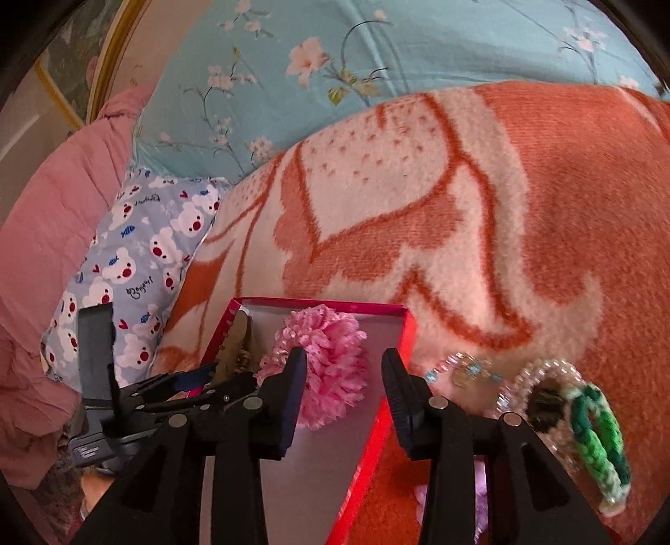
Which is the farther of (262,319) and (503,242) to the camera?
(262,319)

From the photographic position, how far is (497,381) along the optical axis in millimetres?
138

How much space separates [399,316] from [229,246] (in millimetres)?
326

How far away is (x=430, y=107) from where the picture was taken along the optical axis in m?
0.21

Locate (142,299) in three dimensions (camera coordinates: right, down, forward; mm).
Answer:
(-359, 22, 370)

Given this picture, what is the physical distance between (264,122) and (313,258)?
0.821ft

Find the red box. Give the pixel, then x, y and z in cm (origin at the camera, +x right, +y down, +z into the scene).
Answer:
(402,335), at (3.8, 2.9, 15.2)

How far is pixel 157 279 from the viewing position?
0.40 m

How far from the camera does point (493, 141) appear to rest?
0.19 meters

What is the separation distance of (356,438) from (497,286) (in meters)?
0.15

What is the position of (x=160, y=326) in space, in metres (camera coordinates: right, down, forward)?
(-0.351, 0.077, 0.414)

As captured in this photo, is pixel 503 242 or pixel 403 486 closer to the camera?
pixel 403 486

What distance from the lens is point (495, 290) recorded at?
0.551 feet

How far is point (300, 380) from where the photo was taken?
3.97 inches

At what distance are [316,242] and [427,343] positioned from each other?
0.16m

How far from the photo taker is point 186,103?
314 mm

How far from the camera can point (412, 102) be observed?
8.72 inches

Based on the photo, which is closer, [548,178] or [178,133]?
[548,178]
